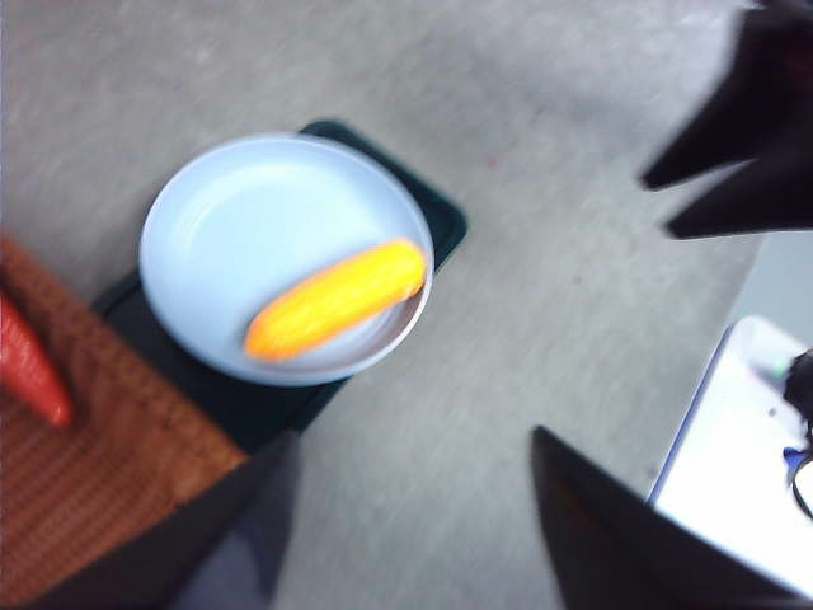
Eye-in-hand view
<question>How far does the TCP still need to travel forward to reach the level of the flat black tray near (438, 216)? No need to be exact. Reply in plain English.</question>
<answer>Along the tool axis, the flat black tray sits beyond the tool tip by 15 inches.</answer>
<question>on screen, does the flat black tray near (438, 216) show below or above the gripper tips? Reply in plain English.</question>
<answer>In the photo, the flat black tray near (438, 216) is above the gripper tips.</answer>
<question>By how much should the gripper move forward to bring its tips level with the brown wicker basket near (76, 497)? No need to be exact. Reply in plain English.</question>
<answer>Along where the gripper points, the separation between its tips and the brown wicker basket is 7 inches.</answer>
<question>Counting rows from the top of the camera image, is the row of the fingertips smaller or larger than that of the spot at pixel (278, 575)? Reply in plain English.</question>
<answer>The row number is smaller for the fingertips.</answer>
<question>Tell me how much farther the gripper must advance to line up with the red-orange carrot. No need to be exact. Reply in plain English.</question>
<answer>In the gripper's forward direction, the gap from the tips to the red-orange carrot measures 8 inches.</answer>
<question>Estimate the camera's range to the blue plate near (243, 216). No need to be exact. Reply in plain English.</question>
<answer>Along the camera's viewing axis, the blue plate is 18 inches out.</answer>
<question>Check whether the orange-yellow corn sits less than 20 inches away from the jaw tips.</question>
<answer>yes</answer>
